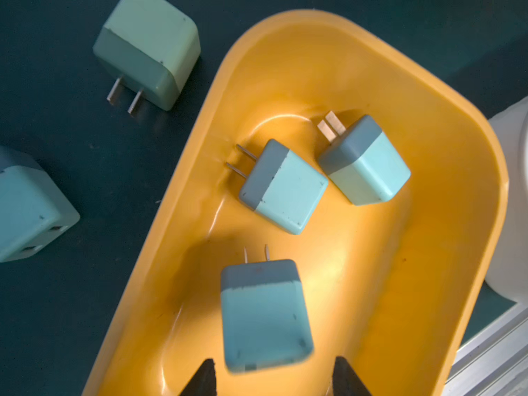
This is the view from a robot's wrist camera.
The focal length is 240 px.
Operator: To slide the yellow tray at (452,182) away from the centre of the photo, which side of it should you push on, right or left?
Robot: Left
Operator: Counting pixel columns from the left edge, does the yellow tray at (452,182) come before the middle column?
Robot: No
